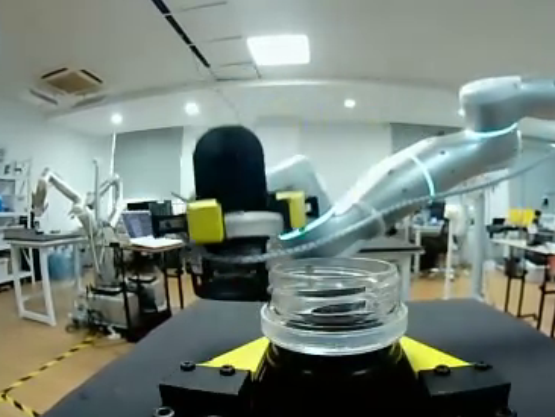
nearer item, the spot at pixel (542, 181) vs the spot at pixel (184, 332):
the spot at pixel (184, 332)
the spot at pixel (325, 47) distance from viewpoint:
2.24m
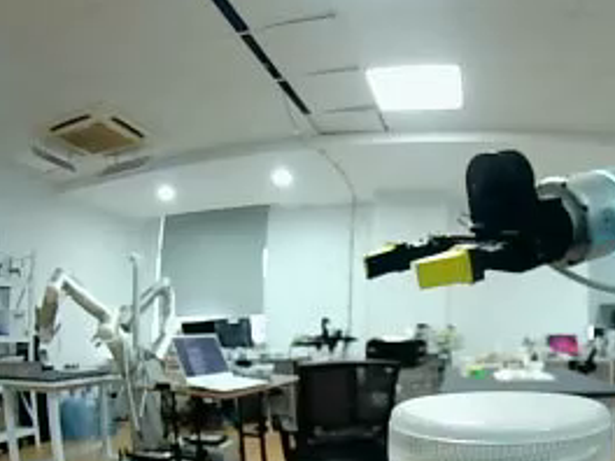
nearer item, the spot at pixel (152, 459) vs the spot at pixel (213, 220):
the spot at pixel (152, 459)
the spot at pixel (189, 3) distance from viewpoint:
1.85m
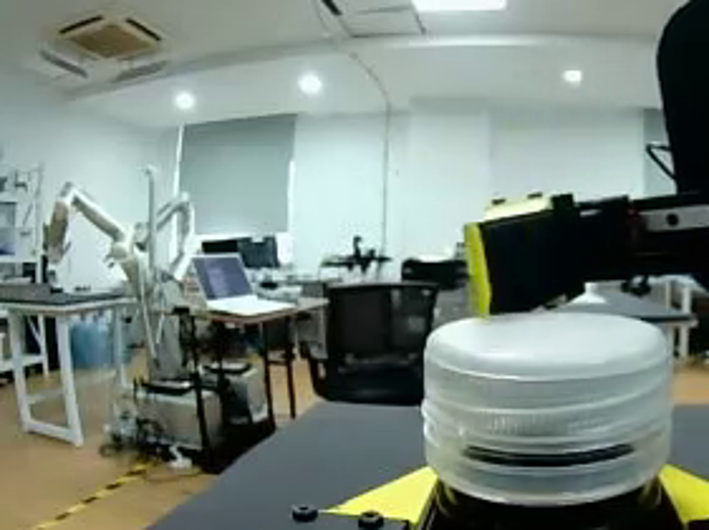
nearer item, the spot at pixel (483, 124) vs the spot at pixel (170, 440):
the spot at pixel (170, 440)
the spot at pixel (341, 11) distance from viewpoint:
2.51m
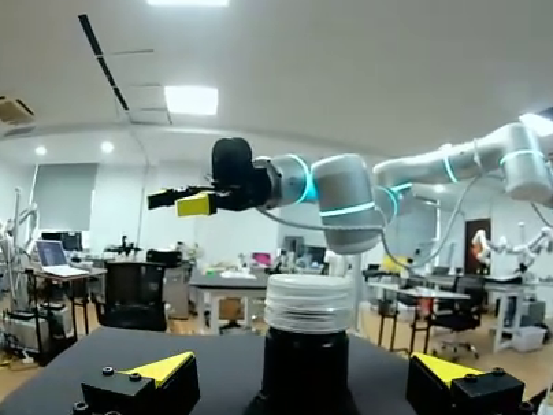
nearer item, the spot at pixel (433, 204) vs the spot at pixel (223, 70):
the spot at pixel (223, 70)
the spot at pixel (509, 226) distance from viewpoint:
3.86m
